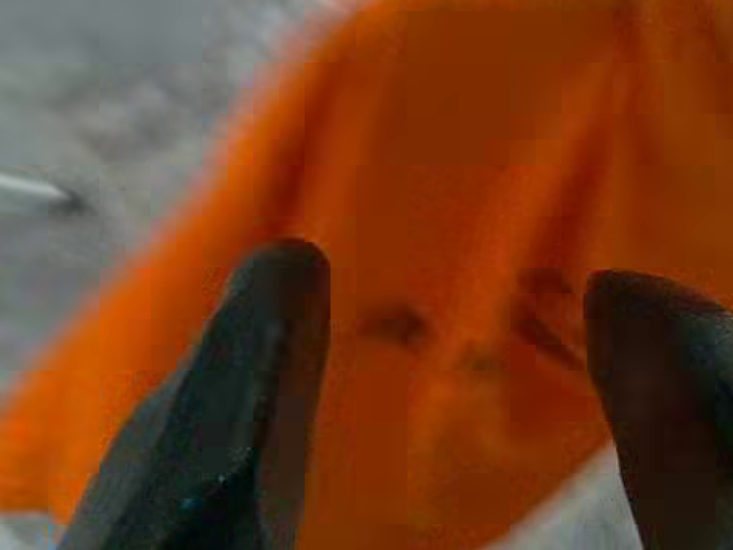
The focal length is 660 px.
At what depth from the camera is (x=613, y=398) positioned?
89 millimetres

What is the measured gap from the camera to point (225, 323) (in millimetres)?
73

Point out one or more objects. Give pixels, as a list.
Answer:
- orange shirt (534, 225)

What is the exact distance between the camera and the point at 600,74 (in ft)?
0.431

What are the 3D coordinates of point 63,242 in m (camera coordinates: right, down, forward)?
(-0.400, -0.043, 0.891)

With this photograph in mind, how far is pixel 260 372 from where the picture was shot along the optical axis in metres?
0.065

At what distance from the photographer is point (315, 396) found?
0.086 metres

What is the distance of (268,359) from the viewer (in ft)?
0.219

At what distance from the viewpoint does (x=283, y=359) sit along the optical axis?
0.223 ft

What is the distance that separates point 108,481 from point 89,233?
92.1cm

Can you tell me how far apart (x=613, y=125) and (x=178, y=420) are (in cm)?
11.1

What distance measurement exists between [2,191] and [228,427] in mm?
969

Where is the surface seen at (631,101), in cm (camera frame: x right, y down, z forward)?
(5.7, -3.7, 13.3)

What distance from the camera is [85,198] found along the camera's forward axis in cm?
93.6
